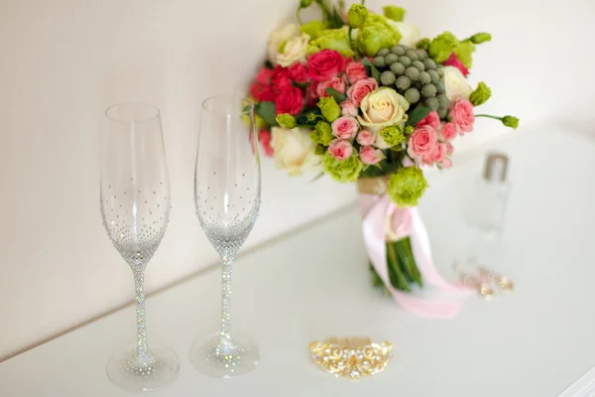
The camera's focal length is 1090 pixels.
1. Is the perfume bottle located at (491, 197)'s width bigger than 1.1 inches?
yes
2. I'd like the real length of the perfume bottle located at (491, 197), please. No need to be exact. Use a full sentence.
The length of the perfume bottle located at (491, 197) is about 4 inches.
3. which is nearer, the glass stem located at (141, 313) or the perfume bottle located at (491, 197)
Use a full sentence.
The nearer to the camera, of the glass stem located at (141, 313) and the perfume bottle located at (491, 197), is the glass stem.
